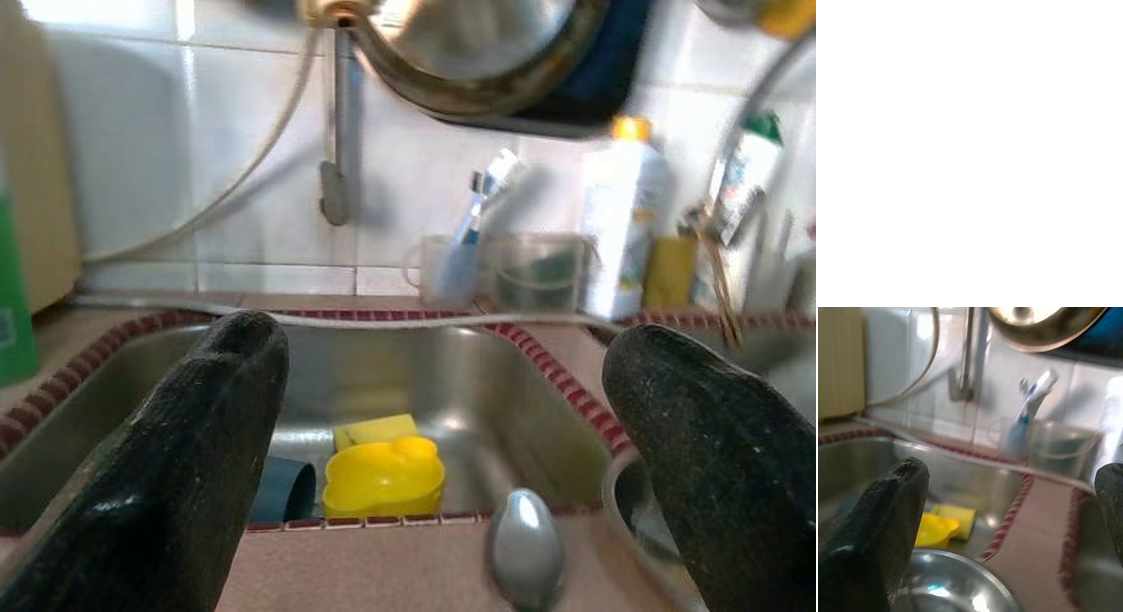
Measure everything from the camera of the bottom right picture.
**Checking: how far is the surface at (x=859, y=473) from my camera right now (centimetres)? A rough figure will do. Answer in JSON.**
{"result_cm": 60}

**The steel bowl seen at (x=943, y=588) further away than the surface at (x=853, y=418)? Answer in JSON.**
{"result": false}

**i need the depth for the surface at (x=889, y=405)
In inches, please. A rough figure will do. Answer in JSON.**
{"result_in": 27}

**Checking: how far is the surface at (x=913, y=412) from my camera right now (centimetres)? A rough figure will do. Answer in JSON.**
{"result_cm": 67}

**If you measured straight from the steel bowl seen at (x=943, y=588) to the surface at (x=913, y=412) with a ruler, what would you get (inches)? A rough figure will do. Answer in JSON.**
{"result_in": 21}

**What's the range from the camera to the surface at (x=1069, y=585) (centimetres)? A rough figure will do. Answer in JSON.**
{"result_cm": 23}

